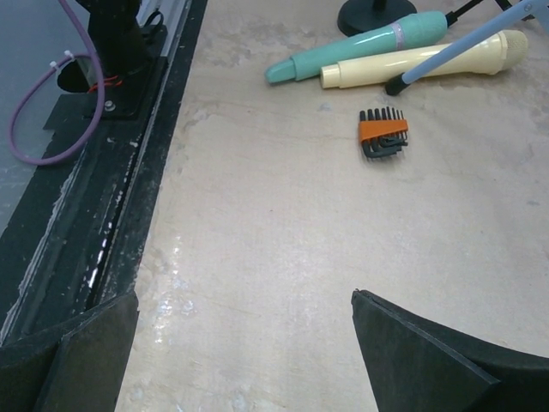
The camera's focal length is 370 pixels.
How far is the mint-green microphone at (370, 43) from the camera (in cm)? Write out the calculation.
True size: about 23.2 cm
Edge pixels: (266, 71), (446, 23)
Apparent size = sqrt((446 - 266)^2 + (71 - 23)^2) = 186 px
Depth = focal length * true size / apparent size = 370 * 23.2 / 186 = 46.2 cm
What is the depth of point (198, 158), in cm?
42.0
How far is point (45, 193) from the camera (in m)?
0.400
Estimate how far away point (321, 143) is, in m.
0.415
